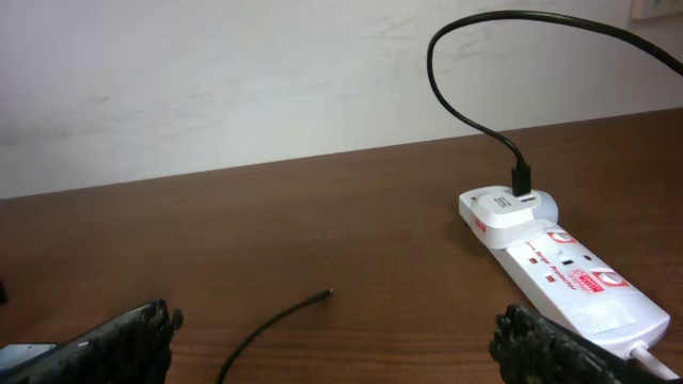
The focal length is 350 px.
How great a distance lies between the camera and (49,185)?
750 millimetres

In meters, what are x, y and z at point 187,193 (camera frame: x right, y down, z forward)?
(-0.267, 0.004, 0.612)

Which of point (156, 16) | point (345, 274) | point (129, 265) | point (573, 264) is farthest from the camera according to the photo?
point (156, 16)

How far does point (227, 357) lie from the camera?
29.5 cm

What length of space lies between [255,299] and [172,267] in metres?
0.15

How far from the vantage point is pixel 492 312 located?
28.3cm

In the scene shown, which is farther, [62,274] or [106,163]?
[106,163]

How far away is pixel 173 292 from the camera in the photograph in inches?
15.15

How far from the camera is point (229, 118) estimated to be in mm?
624

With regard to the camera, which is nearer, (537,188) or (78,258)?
(537,188)

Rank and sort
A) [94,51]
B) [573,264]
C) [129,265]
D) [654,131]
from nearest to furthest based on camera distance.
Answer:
[573,264] < [129,265] < [654,131] < [94,51]

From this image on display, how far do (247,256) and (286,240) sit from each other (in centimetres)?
5.1

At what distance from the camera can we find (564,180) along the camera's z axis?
42.3cm

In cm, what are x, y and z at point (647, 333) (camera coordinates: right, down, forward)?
(19.6, 9.1, 21.9)

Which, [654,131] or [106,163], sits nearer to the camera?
[654,131]

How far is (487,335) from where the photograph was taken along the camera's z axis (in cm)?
26.6

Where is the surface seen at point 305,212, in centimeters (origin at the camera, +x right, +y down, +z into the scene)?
(-4.5, 3.0, 47.8)

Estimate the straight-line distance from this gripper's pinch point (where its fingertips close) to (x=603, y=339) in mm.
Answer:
220

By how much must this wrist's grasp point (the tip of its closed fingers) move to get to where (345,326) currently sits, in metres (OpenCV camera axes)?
(0.006, 0.083, 0.205)

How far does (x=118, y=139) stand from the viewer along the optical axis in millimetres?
672

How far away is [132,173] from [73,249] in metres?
0.23

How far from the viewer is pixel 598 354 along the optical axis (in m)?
0.07

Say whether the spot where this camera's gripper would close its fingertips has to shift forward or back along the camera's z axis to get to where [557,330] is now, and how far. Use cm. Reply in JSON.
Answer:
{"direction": "back", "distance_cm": 2.1}

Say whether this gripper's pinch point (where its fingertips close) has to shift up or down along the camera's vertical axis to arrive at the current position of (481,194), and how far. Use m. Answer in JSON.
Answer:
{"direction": "up", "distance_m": 0.031}

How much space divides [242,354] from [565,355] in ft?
0.92

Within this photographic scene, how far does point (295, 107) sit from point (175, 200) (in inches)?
10.32

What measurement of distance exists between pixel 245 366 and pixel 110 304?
21.0 cm
